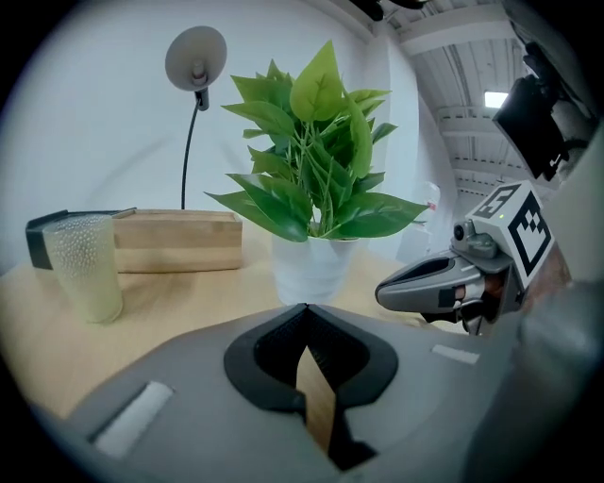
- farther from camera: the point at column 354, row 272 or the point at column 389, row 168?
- the point at column 389, row 168
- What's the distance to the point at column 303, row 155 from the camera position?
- 122 millimeters
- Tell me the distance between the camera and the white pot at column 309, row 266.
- 133 millimeters
